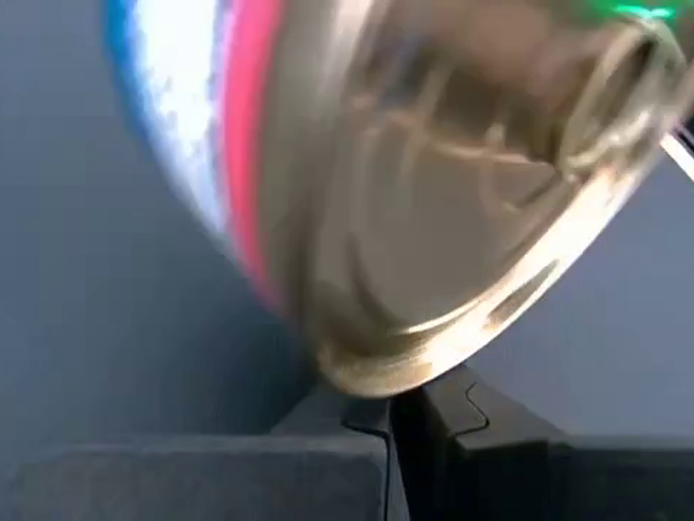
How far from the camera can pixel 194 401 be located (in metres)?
0.089

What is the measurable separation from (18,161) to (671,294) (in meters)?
0.189

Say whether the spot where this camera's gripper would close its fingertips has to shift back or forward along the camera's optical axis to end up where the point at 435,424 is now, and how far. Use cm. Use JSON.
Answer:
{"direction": "back", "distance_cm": 4.3}

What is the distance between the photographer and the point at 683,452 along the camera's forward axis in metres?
0.035

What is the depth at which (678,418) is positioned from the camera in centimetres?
12.4

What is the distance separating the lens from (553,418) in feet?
0.350

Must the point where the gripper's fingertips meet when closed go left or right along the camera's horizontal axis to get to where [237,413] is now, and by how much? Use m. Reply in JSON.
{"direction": "left", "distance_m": 0.031}

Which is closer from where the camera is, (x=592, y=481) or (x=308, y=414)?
(x=592, y=481)

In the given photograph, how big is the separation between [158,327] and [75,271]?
0.066ft

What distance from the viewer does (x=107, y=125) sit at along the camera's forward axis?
0.113 meters

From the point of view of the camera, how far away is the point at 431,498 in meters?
0.071

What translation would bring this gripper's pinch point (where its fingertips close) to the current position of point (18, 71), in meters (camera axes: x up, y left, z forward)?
(0.066, 0.089, 0.003)

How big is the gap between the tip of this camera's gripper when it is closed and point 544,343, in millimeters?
42

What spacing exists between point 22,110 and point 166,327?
0.209ft

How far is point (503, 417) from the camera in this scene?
6.3cm

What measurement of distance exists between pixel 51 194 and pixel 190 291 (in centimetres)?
3.7

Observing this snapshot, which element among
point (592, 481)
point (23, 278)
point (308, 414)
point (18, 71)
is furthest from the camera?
point (18, 71)

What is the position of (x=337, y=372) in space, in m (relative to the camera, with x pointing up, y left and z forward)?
(-0.018, 0.002, 0.074)

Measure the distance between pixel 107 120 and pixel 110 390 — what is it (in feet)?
0.219

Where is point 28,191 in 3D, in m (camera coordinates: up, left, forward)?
(0.015, 0.068, 0.098)

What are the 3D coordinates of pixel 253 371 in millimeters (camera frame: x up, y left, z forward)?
(-23, 19, 96)

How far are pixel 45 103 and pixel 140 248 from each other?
0.149 feet

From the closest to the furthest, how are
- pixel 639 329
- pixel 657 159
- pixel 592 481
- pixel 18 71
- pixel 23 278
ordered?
pixel 592 481 < pixel 23 278 < pixel 18 71 < pixel 639 329 < pixel 657 159

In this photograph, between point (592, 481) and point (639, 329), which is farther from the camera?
point (639, 329)

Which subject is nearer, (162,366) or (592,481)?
(592,481)

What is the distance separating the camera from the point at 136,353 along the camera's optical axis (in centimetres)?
8.9

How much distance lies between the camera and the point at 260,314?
10.3 centimetres
